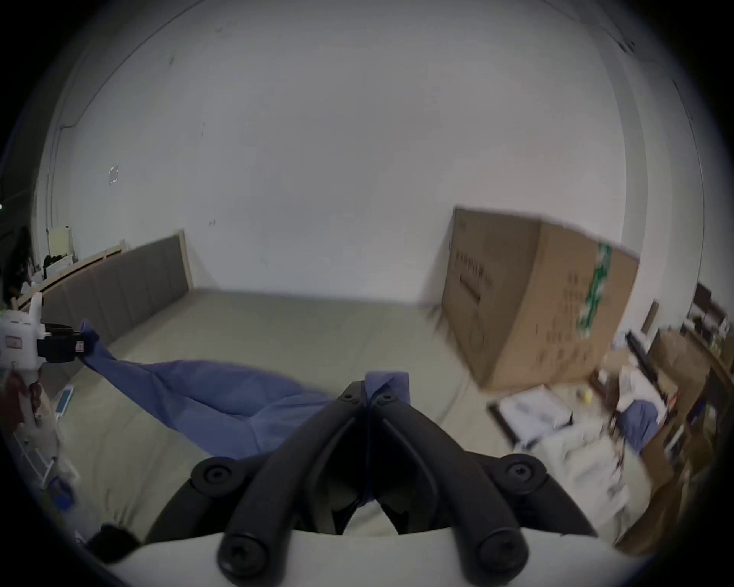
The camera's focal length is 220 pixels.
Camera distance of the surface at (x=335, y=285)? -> 1077 mm
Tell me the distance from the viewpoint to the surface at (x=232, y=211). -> 940 mm
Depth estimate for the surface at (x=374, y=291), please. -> 1080 mm
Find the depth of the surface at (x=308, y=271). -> 1054 mm
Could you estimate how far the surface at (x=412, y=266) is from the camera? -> 1019 mm
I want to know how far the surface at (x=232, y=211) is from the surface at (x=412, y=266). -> 969 mm
